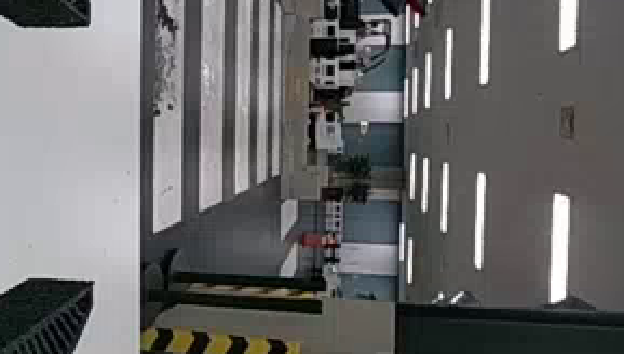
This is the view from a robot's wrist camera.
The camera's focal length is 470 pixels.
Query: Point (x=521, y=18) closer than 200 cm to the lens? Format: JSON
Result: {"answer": false}
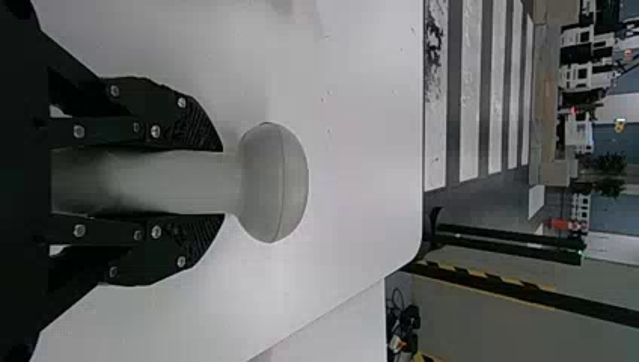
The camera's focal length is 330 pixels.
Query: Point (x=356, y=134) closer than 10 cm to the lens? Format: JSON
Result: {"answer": false}
